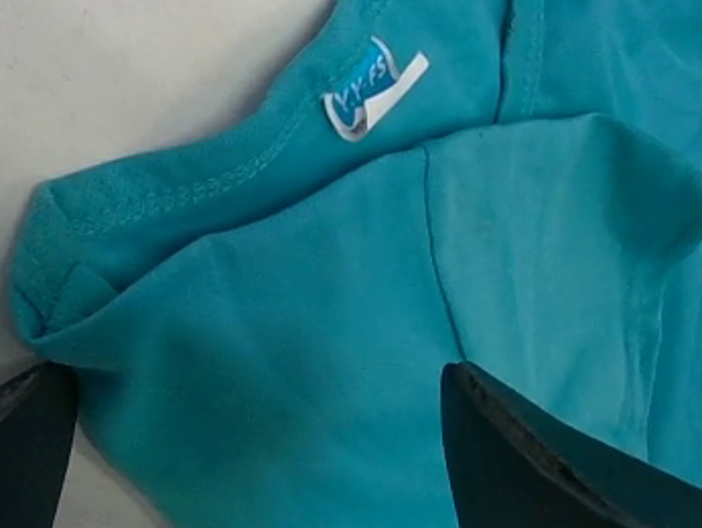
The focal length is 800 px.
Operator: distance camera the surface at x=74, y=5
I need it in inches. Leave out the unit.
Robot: 5.6
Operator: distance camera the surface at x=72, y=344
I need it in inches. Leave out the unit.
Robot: 5.6
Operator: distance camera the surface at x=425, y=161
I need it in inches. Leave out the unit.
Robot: 8.2
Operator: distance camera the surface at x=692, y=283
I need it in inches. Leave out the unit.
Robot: 13.8
